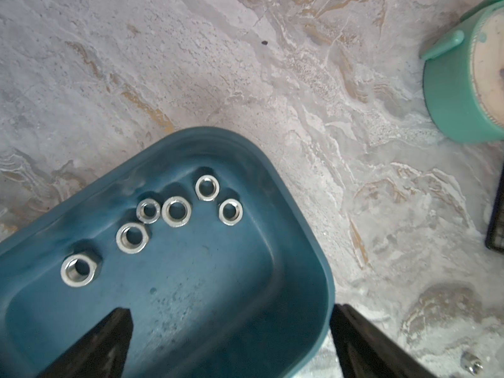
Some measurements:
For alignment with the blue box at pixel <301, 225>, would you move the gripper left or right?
Right.

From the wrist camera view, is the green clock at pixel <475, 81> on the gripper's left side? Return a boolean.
False

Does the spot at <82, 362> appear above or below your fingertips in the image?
Below.

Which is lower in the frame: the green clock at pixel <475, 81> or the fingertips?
The fingertips.

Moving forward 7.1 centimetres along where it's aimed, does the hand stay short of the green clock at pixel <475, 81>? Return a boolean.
True

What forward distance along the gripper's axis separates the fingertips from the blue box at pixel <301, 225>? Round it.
5 centimetres.

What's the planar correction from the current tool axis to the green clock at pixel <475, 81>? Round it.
Right by 22 centimetres, then up by 9 centimetres.

